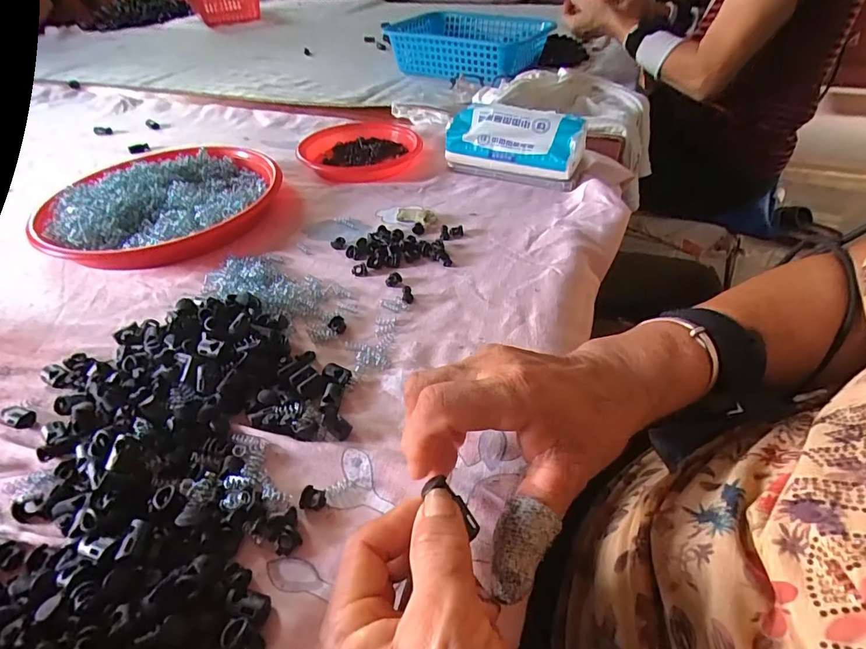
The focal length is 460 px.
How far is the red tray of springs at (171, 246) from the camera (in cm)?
51.9
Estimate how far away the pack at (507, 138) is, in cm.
56.4
